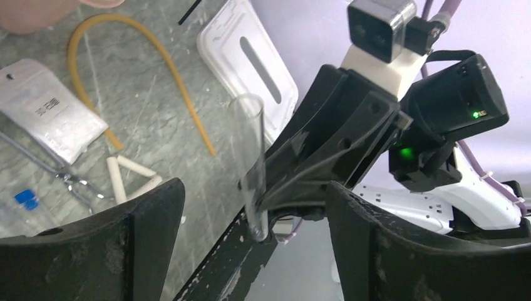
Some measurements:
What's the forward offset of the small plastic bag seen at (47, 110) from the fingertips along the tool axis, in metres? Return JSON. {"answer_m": 0.114}
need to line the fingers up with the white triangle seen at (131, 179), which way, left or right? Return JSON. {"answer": "left"}
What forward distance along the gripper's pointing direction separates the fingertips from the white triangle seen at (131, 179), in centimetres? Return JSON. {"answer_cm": 10.3}
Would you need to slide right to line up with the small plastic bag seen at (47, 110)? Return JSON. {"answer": false}
